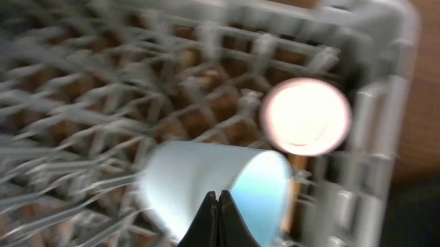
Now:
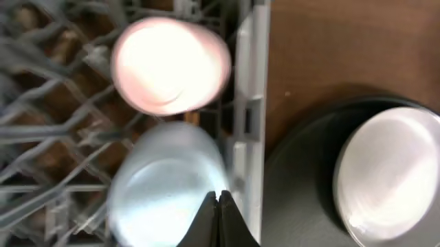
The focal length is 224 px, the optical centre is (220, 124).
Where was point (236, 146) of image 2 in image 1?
[341, 194]
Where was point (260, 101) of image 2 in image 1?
[380, 159]
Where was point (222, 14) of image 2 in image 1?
[342, 73]
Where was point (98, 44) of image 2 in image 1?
[232, 82]
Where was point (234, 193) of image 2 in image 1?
[332, 238]
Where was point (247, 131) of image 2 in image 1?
[362, 184]
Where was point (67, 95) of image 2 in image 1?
[200, 117]
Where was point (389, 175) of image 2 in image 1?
out of view
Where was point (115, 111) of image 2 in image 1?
[232, 137]
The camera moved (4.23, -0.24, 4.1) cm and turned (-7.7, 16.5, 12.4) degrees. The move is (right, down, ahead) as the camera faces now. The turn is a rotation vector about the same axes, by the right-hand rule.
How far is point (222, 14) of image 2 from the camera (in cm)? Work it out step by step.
Same point in image 1: (342, 73)
Lens distortion: small
With the camera's turn undone = (342, 73) rotated by (7.7, -16.5, -12.4) degrees = (256, 30)
Shift in x = 256 - 222 = 34 px
Pixels from centre = 256 - 220 = 36 px
Depth = (focal length * move right - pixels from centre * move ahead) / shift = (224 * 4.23 - 36 * 4.1) / 34 = (947.52 - 147.6) / 34 = 799.92 / 34 = 23.5 cm
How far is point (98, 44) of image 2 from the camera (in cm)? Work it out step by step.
Same point in image 1: (232, 82)
Lens distortion: small
With the camera's turn undone = (232, 82) rotated by (7.7, -16.5, -12.4) degrees = (153, 53)
Shift in x = 153 - 98 = 55 px
Pixels from centre = 153 - 220 = -67 px
Depth = (focal length * move right - pixels from centre * move ahead) / shift = (224 * 4.23 - (-67) * 4.1) / 55 = (947.52 - (-274.7)) / 55 = 1222.22 / 55 = 22.2 cm
